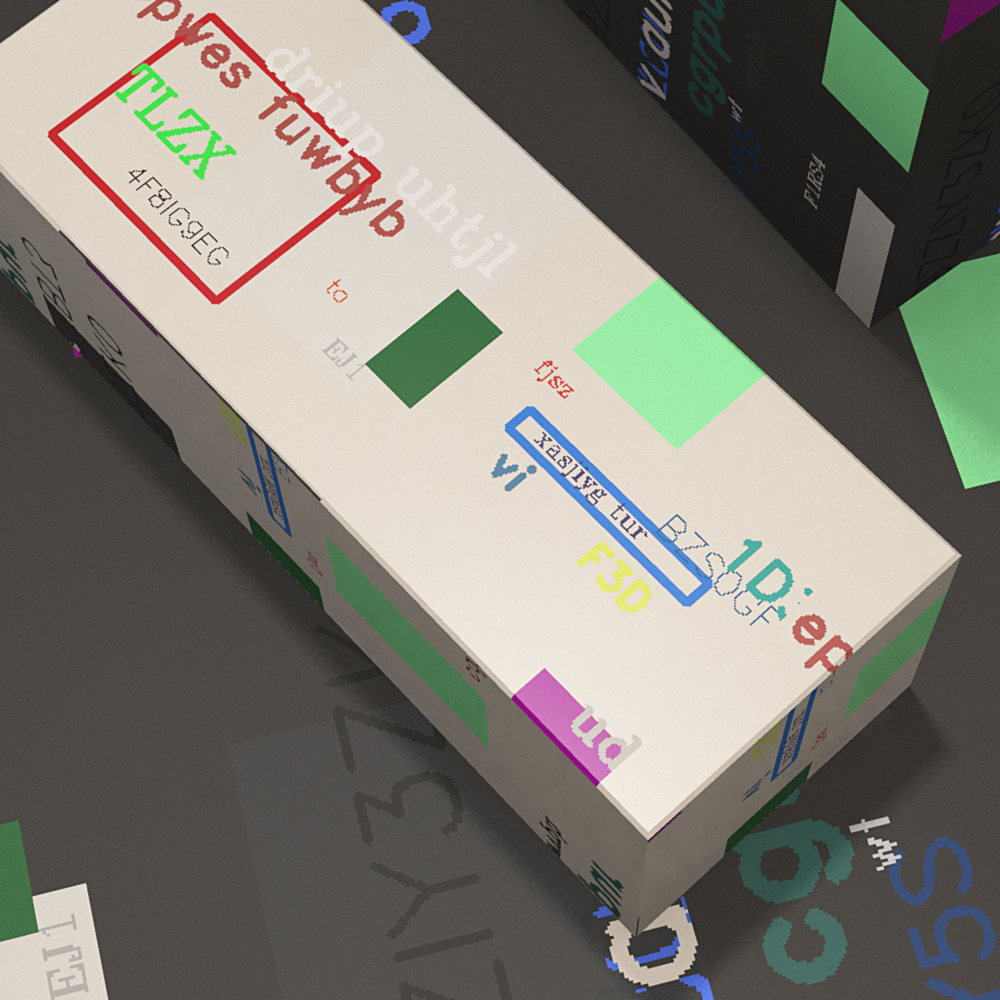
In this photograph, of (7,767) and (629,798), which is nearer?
(629,798)

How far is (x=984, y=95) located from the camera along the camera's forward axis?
1.456 ft

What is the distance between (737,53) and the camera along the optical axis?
18.90 inches

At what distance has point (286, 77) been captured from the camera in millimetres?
454

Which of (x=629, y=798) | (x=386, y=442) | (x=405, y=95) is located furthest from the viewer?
(x=405, y=95)

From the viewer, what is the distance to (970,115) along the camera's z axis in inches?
17.60

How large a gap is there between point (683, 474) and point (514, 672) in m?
0.046

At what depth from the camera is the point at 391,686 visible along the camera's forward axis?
1.562ft

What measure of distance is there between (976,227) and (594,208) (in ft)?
0.259

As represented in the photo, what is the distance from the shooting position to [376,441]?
1.391ft

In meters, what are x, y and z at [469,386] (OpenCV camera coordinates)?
(-0.005, -0.020, 0.428)

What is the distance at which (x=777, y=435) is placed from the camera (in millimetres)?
423

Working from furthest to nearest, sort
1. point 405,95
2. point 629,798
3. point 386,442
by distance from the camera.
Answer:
point 405,95 > point 386,442 > point 629,798

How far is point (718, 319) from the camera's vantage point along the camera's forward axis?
0.507 m

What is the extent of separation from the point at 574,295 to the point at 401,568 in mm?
60

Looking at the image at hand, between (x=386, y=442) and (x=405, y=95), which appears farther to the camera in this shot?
(x=405, y=95)

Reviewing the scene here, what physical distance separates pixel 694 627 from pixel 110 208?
13.1 cm

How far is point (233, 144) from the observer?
0.449 m

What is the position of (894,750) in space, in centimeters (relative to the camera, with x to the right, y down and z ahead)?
(7.5, 4.8, 46.9)

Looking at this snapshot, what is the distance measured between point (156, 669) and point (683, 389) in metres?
0.123

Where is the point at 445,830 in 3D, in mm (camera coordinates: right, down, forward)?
(-10, 62, 464)

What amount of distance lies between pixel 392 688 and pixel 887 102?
0.473 feet
